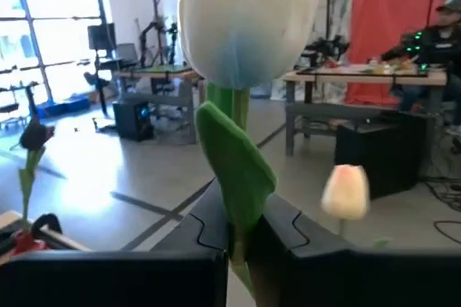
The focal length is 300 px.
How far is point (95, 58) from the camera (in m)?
3.919
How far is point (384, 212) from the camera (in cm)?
203.6
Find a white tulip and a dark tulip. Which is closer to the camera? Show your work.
White tulip: pixel (246, 18), depth ≈ 7.2 cm
Dark tulip: pixel (37, 134), depth ≈ 45.2 cm
Depths: 7.2 < 45.2
Closer to the camera: white tulip
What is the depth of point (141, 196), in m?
2.457
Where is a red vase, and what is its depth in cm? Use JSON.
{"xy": [24, 235], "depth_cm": 52.5}
